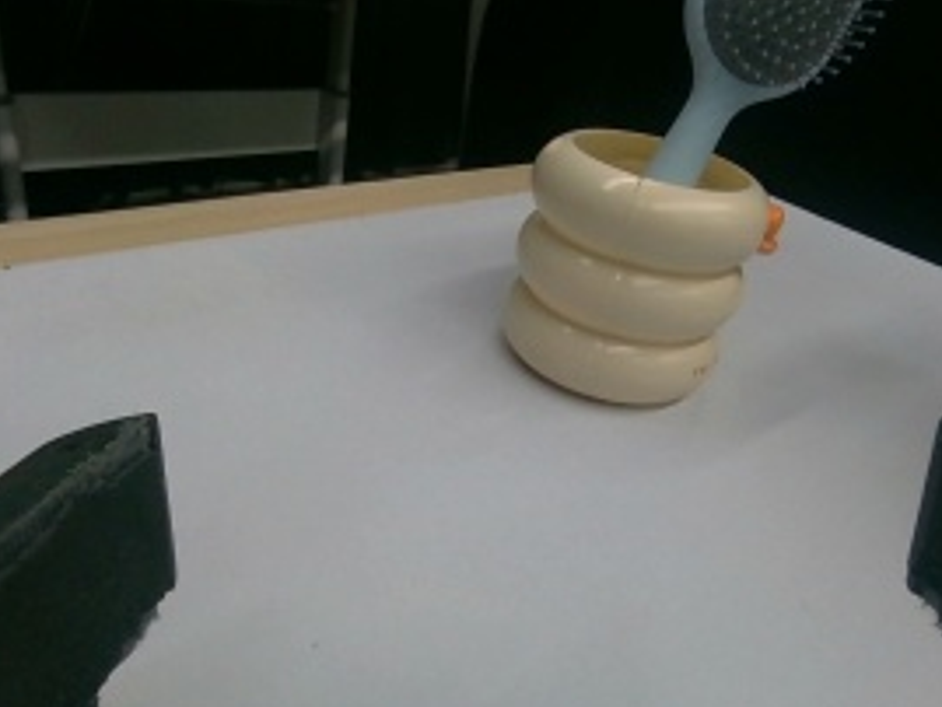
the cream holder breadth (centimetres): 9.8
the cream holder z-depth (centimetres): 29.6
